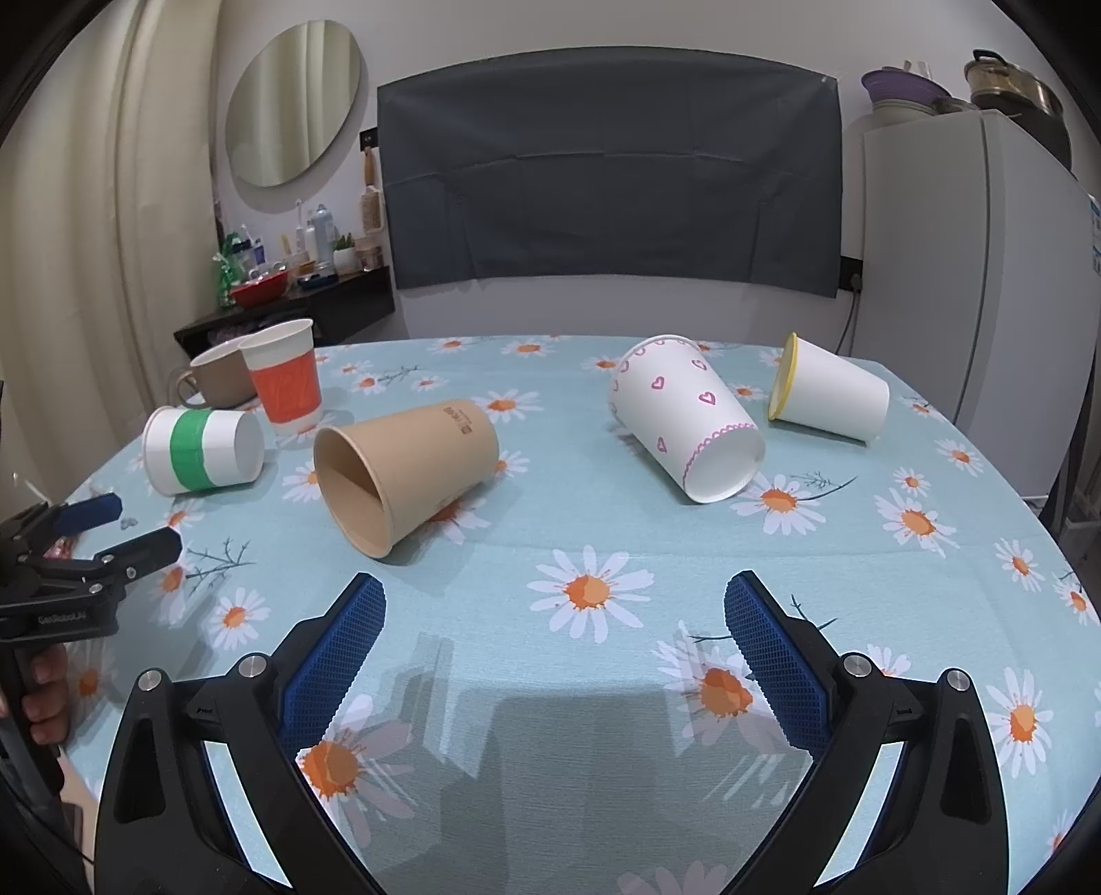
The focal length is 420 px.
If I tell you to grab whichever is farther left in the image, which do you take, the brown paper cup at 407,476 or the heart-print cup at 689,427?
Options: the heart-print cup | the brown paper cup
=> the brown paper cup
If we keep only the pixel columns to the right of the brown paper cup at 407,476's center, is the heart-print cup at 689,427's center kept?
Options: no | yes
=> yes
